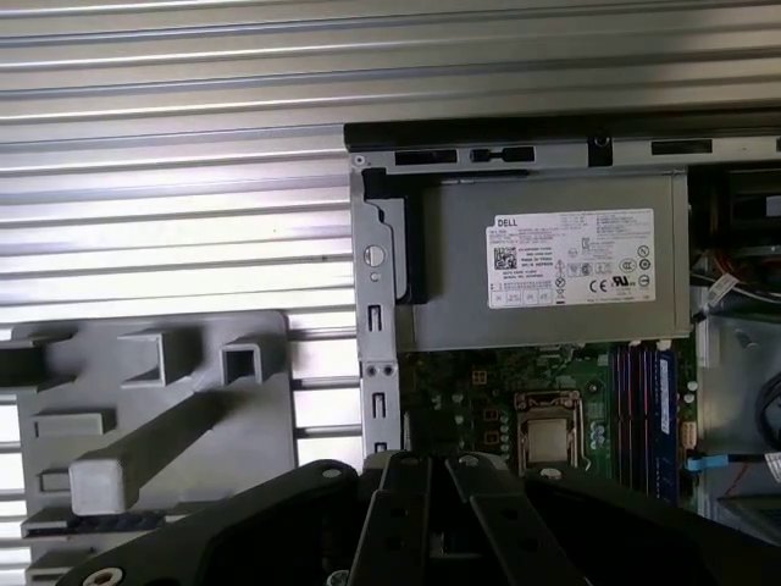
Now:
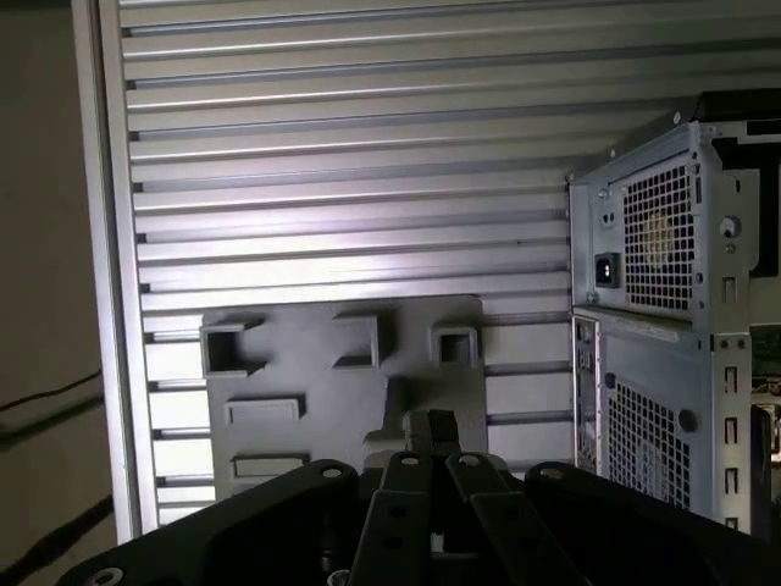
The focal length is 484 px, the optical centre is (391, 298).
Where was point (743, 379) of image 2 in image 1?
[392, 403]
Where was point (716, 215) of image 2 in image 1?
[361, 244]
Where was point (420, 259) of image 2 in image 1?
[223, 275]
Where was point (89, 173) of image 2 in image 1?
out of view
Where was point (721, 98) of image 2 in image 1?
[364, 129]
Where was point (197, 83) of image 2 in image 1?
[0, 99]
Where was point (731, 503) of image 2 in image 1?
hidden
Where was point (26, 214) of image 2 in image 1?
out of view
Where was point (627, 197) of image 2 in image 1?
hidden
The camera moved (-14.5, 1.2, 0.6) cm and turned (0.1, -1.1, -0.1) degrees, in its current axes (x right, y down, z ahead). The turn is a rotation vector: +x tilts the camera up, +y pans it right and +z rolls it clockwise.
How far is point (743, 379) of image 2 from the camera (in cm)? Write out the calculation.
In image 1: (392, 403)
Lens distortion: small
With the camera's turn undone = (392, 403) rotated by (-0.1, 1.1, 0.1) degrees = (401, 404)
Shift in x = 401 - 743 = -342 px
Pixels from centre = 401 - 391 = 10 px
Depth = (focal length * move right - pixels from centre * move ahead) / shift = (484 * (-14.5) - 10 * 0.6) / (-342) = (-7018 - 6) / (-342) = -7024 / (-342) = 20.5 cm
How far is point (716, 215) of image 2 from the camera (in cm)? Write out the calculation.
In image 1: (361, 244)
Lens distortion: small
With the camera's turn undone = (361, 244) rotated by (-0.1, 1.1, 0.1) degrees = (370, 245)
Shift in x = 370 - 716 = -346 px
Pixels from centre = 370 - 391 = -21 px
Depth = (focal length * move right - pixels from centre * move ahead) / shift = (484 * (-14.5) - (-21) * 0.6) / (-346) = (-7018 - (-12.6)) / (-346) = -7005.4 / (-346) = 20.2 cm
